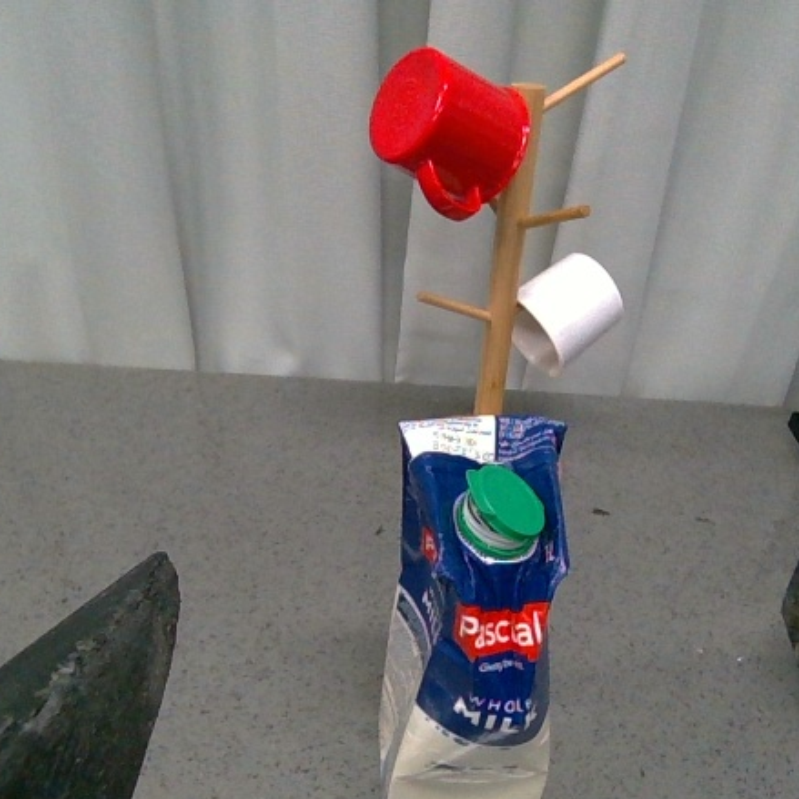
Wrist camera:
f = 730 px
### Is the closest approach of the TCP's axis to the red cup at 455,128 within 0.41 inches? Write 1 for yes and 0 for no.
0

### I need the approach-axis distance from the fingertips to the red cup at 455,128. Answer in inches.
14.2 inches more.

